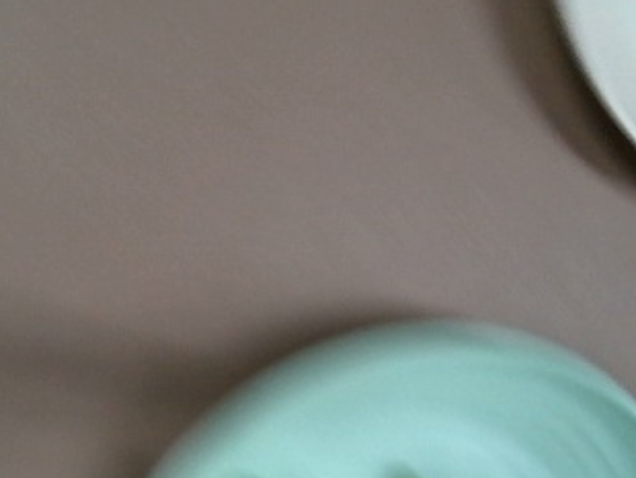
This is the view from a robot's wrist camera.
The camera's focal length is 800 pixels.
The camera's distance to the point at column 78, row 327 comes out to 22 cm.
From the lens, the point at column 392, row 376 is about 24 cm away.
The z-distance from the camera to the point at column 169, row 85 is 23 cm.
